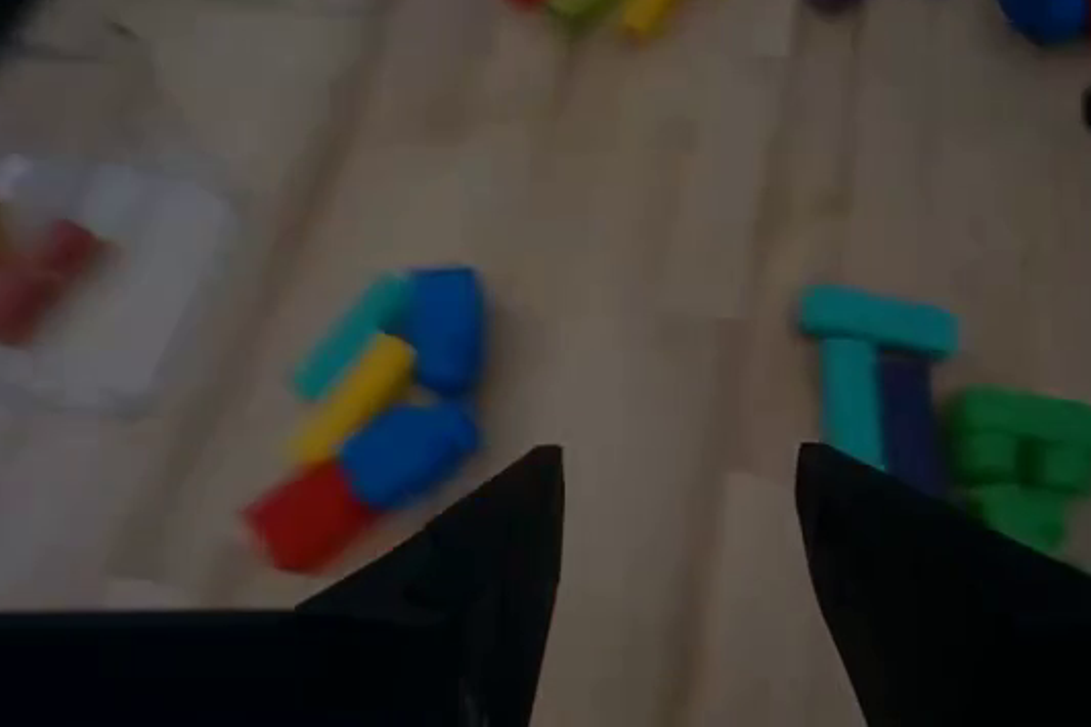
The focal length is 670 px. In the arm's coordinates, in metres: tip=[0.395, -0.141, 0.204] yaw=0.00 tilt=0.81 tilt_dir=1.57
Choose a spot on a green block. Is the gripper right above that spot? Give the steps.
Green block: at (1001, 410)
Where the gripper would land: (654, 613)
Error right in the image ≈ 0.152 m
Error up in the image ≈ 0.079 m
Image right, in the arm's axes = (cos(yaw), sin(yaw)) = (cos(0.00), sin(0.00)) = (1.000, 0.000)
Image up, in the arm's axes = (-sin(yaw), cos(yaw)) = (0.000, 1.000)
Move = error right × image right + error up × image up = 0.152 × (1.000, 0.000) + 0.079 × (0.000, 1.000) = (0.152, 0.079) m
New position = tip + move = (0.395, -0.141) + (0.152, 0.079) = (0.547, -0.062) m
Length of the move = √(0.152² + 0.079²) = 0.171 m
Lined up (within 0.02 m)? 0.171 ≥ 0.02, so no
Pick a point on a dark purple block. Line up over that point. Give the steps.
Dark purple block: at (905, 381)
Where the gripper would land: (654, 613)
Error right in the image ≈ 0.121 m
Error up in the image ≈ 0.101 m
Image right, in the arm's axes = (cos(yaw), sin(yaw)) = (cos(0.00), sin(0.00)) = (1.000, 0.000)
Image up, in the arm's axes = (-sin(yaw), cos(yaw)) = (0.000, 1.000)
Move = error right × image right + error up × image up = 0.121 × (1.000, 0.000) + 0.101 × (0.000, 1.000) = (0.121, 0.101) m
New position = tip + move = (0.395, -0.141) + (0.121, 0.101) = (0.516, -0.040) m
Length of the move = √(0.121² + 0.101²) = 0.158 m
Lined up before moving (within 0.02 m)? 0.158 ≥ 0.02, so no
